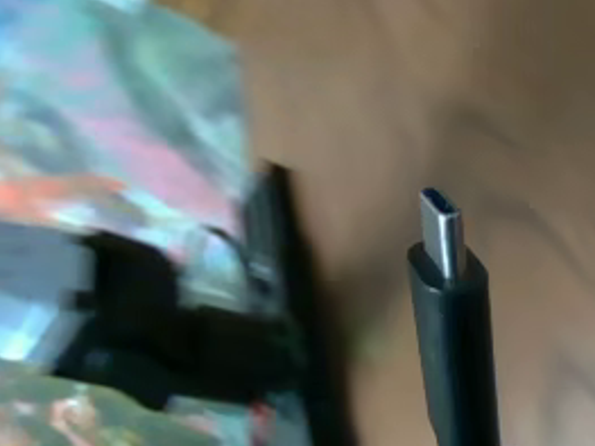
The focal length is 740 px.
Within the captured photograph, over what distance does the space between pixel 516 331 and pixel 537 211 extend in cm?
6.3

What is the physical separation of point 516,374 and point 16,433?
1.34 metres

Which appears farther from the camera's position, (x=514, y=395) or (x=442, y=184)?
(x=442, y=184)

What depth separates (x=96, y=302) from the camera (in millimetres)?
431

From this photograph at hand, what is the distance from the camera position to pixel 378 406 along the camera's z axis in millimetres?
439

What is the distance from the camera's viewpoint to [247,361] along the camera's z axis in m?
0.48

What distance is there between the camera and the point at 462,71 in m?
0.47

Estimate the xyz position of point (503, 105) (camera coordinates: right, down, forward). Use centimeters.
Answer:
(12.0, -6.9, 41.6)

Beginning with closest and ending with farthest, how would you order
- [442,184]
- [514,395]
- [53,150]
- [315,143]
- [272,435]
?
[514,395] < [442,184] < [272,435] < [315,143] < [53,150]

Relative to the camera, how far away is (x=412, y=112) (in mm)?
508

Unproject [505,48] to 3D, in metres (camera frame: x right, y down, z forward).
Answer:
(0.125, -0.105, 0.431)

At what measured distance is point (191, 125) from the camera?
1070mm

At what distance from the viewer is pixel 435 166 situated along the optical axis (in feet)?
1.51

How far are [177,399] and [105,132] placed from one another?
65.9cm

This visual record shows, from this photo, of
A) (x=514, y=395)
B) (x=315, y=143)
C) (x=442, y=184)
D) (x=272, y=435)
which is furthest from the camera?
(x=315, y=143)

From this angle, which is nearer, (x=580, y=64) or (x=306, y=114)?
(x=580, y=64)

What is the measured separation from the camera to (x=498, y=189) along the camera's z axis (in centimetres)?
39.8

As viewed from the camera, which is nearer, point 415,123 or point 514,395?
point 514,395

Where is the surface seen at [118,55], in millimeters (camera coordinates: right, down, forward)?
(-216, -209, 992)

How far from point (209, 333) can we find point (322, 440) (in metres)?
0.10

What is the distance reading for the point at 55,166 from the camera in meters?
1.09

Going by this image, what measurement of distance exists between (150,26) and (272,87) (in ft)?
0.92

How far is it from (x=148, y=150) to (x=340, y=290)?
63.3cm
